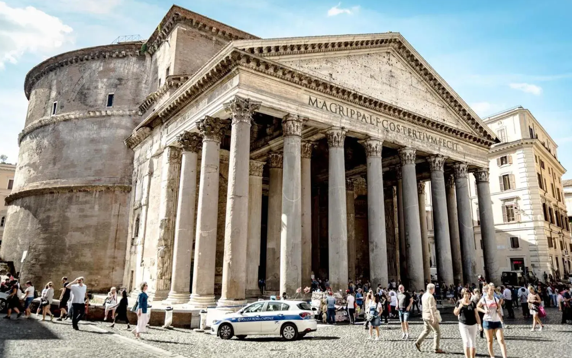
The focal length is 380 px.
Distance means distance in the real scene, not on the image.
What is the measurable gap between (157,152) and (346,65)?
30.6ft

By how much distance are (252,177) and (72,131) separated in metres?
12.4

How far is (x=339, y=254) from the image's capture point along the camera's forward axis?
43.1ft

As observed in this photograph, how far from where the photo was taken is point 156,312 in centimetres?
1069

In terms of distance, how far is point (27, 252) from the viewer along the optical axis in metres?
21.1

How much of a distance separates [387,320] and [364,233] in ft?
38.5

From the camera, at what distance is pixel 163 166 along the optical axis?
1666 centimetres

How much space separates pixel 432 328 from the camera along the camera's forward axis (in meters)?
6.95

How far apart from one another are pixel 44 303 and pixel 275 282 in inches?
313

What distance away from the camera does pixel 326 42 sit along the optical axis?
14097mm

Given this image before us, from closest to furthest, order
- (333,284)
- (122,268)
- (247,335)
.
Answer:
(247,335), (333,284), (122,268)

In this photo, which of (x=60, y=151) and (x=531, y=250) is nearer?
(x=60, y=151)

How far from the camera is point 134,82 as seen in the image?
22715 millimetres

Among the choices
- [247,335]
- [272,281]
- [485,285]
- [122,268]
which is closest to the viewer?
[485,285]

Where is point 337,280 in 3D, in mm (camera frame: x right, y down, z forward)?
(1753, 3483, 12948)

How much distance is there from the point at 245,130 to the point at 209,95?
262 cm

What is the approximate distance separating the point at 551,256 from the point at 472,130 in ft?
48.8

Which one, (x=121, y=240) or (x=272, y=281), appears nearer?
(x=272, y=281)

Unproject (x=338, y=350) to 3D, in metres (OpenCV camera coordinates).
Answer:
(1.04, 3.41, 7.50)

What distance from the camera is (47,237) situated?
20.7 metres

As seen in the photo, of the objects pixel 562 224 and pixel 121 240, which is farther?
pixel 562 224

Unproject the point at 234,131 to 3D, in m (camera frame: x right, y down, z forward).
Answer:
(-1.68, -1.53, 12.26)

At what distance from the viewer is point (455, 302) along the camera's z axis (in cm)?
1510
